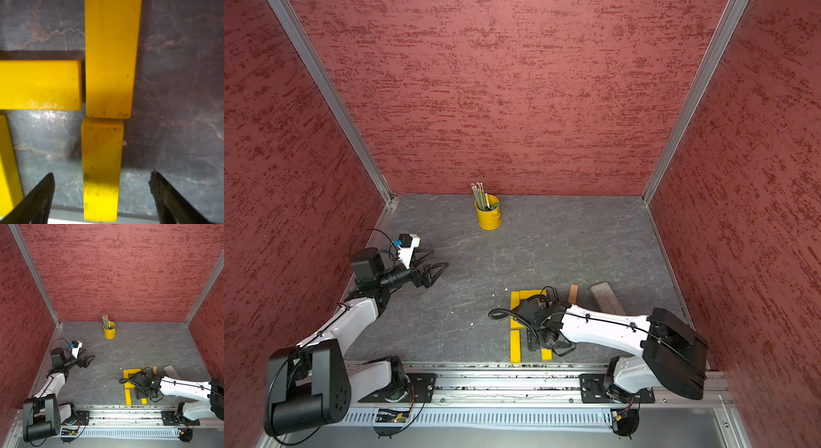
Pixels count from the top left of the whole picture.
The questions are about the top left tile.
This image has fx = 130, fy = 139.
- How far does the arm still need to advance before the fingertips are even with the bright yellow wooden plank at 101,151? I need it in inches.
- Approximately 0.3 inches.
